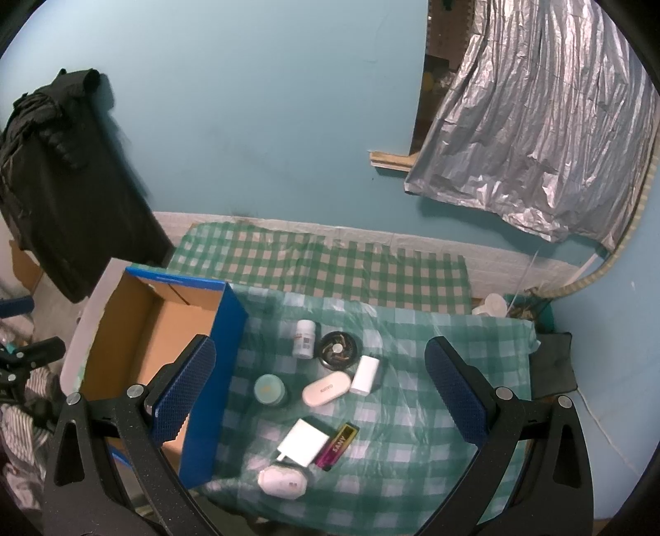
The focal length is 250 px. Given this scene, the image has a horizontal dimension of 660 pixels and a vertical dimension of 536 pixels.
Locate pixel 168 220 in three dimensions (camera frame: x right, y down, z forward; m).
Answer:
(-0.755, -0.230, 1.092)

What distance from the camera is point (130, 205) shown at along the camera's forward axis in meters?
0.898

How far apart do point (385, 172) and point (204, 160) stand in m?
0.601

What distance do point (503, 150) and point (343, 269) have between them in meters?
0.642

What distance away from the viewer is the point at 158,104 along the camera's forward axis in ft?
1.880

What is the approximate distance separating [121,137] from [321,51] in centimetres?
83.3

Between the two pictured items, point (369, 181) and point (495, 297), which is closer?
point (369, 181)

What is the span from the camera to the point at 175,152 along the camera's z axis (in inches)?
29.34

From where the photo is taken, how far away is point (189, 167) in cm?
79.9

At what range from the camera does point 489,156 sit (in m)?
0.515

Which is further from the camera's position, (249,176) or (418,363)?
(249,176)

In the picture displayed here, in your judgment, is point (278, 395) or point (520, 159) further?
point (520, 159)

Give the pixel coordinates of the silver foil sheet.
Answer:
[536, 136]

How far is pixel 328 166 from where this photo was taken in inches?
28.29

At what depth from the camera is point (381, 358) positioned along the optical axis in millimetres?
379

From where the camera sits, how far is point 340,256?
35.56 inches

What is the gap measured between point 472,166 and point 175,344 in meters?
0.802

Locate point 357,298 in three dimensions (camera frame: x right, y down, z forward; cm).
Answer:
(12.3, 10.4, 82.8)
